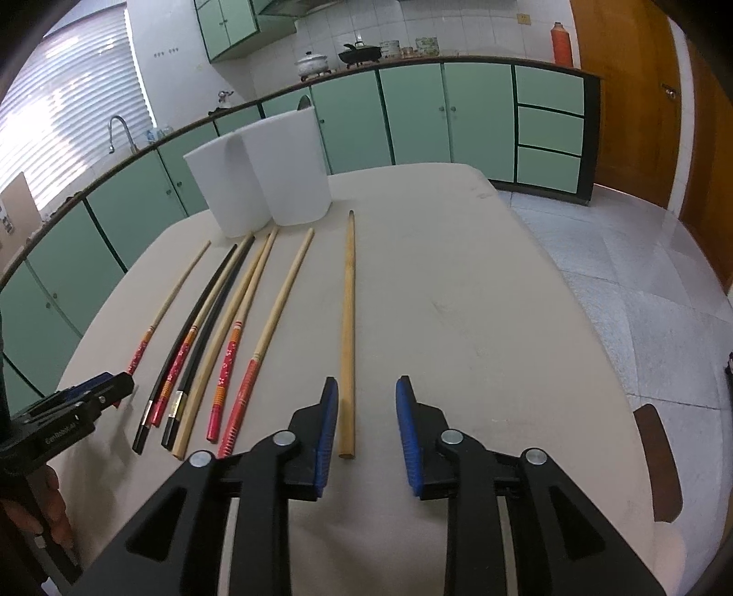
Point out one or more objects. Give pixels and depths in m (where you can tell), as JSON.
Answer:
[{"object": "plain wooden chopstick", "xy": [347, 330], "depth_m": 0.168}, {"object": "tiled floor", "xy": [641, 284]}]

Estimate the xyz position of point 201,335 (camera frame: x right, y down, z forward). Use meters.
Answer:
(-0.126, 0.018, 0.188)

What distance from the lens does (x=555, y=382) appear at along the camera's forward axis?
0.387 feet

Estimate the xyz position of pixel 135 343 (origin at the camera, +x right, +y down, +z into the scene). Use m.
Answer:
(-0.230, 0.031, 0.208)

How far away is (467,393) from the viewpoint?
0.418 ft

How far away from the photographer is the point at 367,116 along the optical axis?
1.363m

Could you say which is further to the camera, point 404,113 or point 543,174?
point 404,113

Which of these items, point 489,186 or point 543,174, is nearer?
point 489,186

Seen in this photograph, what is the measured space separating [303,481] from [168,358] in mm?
185

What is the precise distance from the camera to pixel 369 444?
4.69 inches

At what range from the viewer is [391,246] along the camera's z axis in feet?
0.739

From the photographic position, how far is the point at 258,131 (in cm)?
20.8

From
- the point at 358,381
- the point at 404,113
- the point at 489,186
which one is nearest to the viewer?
the point at 358,381

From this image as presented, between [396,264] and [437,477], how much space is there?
6.53 inches

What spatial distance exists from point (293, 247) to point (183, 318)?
0.411ft

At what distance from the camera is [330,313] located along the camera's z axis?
0.603 feet

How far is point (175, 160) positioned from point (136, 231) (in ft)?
1.471

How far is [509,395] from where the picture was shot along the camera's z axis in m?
0.121
